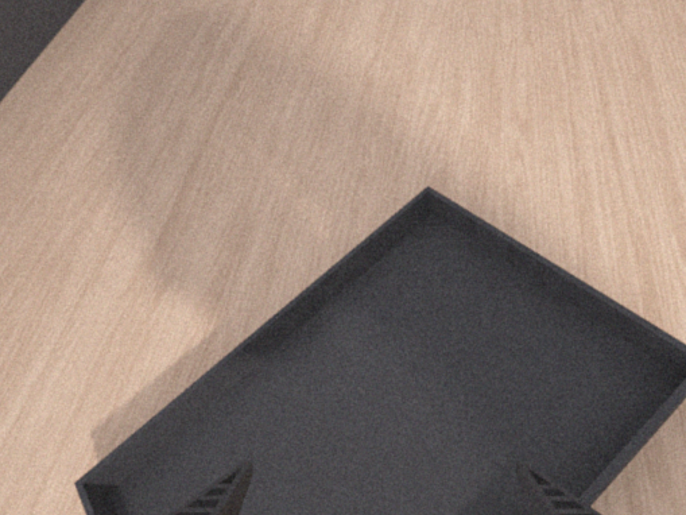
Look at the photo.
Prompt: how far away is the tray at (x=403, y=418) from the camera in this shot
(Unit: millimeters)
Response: 246 mm.

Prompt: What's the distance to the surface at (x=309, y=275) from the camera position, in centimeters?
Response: 32.4 cm.

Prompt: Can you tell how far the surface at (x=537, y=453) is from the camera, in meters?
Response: 0.218 m.

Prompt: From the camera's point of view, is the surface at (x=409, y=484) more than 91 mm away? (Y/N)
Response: Y.

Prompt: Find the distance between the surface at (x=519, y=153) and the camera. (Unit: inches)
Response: 13.1 in.

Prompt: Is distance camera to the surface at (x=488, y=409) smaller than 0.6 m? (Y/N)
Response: Y.

